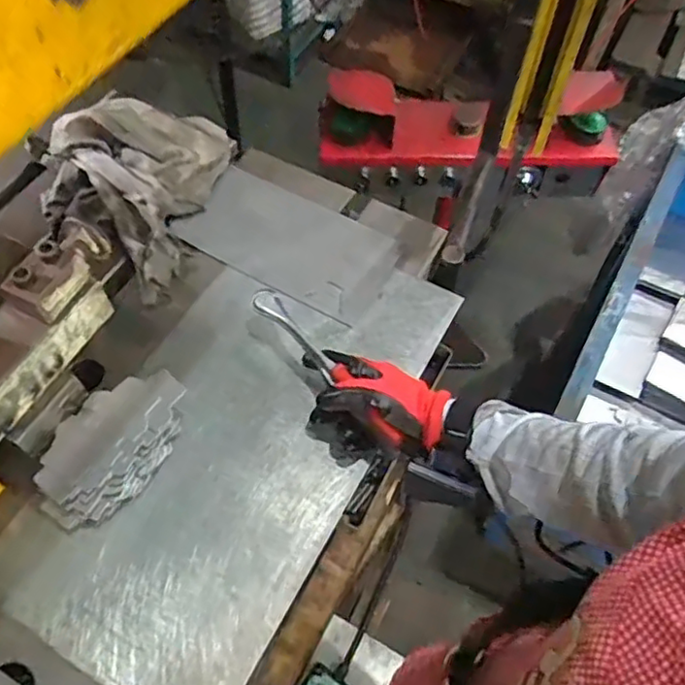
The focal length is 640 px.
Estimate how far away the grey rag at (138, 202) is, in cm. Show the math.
Edge pixels: (223, 128), (142, 303)
Physical span: about 22.4 cm
Apparent span = sqrt((223 - 142)^2 + (303 - 128)^2) = 193 px
Depth = focal length * physical span / apparent span = 640 * 22.4 / 193 = 74.3 cm
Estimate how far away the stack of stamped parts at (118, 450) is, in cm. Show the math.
Edge pixels: (177, 380), (45, 512)
Physical span: about 17.3 cm
Apparent span = sqrt((177 - 45)^2 + (512 - 380)^2) = 187 px
Depth = focal length * physical span / apparent span = 640 * 17.3 / 187 = 59.2 cm
